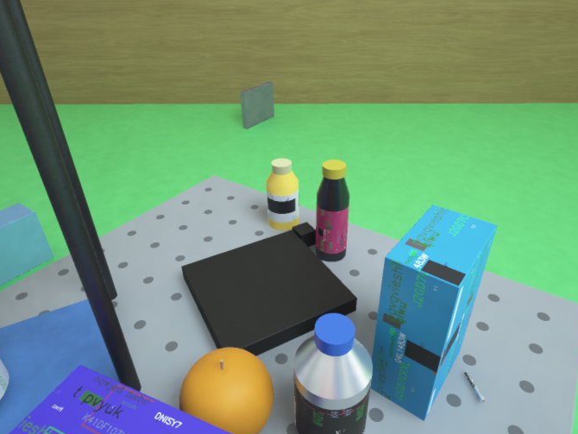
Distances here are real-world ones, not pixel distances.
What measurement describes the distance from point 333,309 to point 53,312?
1.097 ft

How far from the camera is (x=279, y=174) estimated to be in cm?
59.8

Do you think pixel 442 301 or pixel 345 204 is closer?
pixel 442 301

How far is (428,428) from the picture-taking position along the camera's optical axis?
1.229 ft

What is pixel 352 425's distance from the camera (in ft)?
1.072

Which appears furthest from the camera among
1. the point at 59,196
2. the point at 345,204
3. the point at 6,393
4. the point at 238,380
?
the point at 345,204

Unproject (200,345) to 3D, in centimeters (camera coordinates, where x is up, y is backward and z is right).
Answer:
(-14.3, -46.0, -9.8)

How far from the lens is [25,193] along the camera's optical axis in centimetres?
207.6

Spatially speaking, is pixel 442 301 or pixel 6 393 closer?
pixel 442 301

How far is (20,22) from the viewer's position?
347 mm

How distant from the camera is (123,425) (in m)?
0.310

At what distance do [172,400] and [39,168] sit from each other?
0.835 feet

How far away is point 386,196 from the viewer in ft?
6.478

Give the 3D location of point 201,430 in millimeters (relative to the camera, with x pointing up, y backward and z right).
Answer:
(-156, -305, -64)

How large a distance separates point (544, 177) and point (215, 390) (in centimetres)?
228.0

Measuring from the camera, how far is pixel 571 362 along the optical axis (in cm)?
42.7

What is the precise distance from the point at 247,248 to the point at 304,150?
76.24 inches
